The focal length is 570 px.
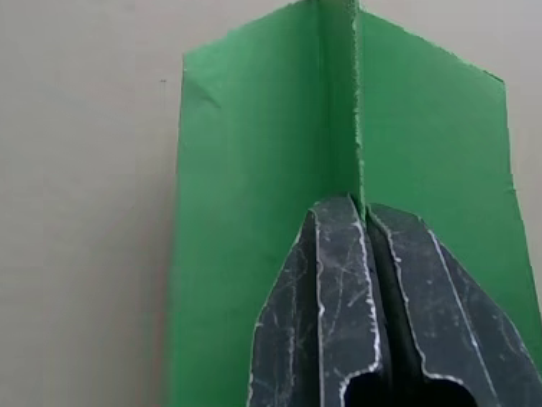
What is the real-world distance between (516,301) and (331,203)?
6.0 centimetres

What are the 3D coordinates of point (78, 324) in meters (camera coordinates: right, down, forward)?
(-0.040, 0.025, 0.125)

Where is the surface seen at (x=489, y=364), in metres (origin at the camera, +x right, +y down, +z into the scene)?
(0.023, 0.017, 0.060)

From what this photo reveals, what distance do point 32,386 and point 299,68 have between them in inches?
3.38

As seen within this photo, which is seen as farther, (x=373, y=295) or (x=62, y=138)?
(x=62, y=138)

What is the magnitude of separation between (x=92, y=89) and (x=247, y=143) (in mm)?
54

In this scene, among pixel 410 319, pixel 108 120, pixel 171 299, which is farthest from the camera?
pixel 108 120

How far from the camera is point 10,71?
0.147 m

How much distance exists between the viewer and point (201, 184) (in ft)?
0.376

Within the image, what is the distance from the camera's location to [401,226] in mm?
79

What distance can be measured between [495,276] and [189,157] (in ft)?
0.234

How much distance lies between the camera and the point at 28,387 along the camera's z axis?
0.118m

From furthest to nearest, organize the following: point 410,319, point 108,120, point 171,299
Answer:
point 108,120, point 171,299, point 410,319

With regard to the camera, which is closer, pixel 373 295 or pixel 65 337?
pixel 373 295

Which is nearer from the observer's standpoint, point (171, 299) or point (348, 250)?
point (348, 250)

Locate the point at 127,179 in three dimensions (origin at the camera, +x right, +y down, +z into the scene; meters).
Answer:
(-0.035, -0.006, 0.141)

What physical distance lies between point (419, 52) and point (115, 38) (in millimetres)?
83

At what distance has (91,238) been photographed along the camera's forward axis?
0.133 metres

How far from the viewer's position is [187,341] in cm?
10.8

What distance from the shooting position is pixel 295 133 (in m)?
0.121

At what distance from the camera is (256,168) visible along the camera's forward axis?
11.8 cm

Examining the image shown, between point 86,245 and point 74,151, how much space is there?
0.025m

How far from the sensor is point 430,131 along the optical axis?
0.124 meters
